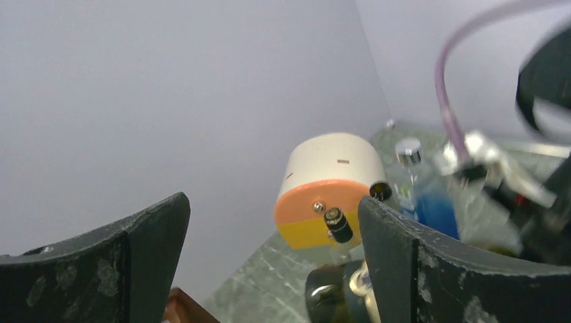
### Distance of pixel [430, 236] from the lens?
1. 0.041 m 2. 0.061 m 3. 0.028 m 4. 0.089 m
4. 0.089 m

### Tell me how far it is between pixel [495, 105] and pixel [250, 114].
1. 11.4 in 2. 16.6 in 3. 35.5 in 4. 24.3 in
4. 24.3 in

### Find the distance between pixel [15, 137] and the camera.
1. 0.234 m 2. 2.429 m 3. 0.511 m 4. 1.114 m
3. 0.511 m

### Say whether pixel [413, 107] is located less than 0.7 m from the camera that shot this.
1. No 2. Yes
1. No

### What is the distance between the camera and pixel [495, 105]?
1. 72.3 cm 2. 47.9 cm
1. 72.3 cm

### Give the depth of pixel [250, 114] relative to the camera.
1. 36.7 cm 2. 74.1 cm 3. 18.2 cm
2. 74.1 cm

